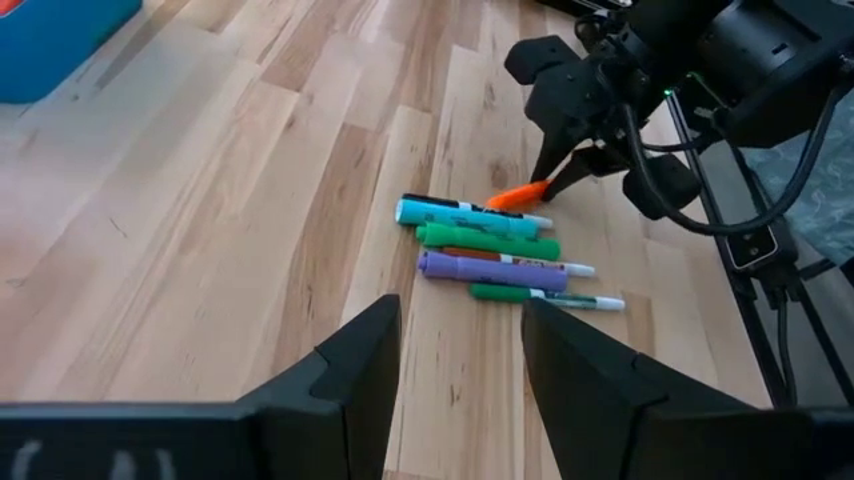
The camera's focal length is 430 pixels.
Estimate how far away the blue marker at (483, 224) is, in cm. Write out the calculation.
Real size ~ 12.0 cm
Edges: (397, 210), (537, 233)
Size in pixels = sqrt((537 - 397)**2 + (233 - 210)**2) = 142 px
Distance from the camera = focal length * real size / size in pixels = 430 * 12.0 / 142 = 36.3 cm
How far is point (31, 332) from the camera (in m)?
0.23
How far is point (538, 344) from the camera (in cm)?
9.4
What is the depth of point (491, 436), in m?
0.27
